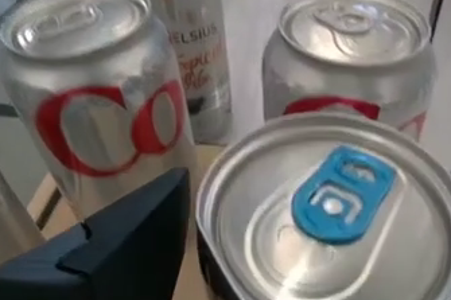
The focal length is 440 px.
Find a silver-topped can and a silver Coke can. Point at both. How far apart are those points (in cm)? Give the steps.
Silver-topped can: pixel (349, 55), depth ≈ 14.6 cm
Silver Coke can: pixel (92, 74), depth ≈ 14.7 cm
Offset in the image plane ≈ 8.7 cm
Depth offset = 14.7 - 14.6 = 0.1 cm
Distance = √(offset in the image plane² + depth offset²) = √(8.7² + 0.1²) = 8.7 cm
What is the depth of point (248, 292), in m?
0.068
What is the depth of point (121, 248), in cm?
6.8
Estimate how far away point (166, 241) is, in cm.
8.6
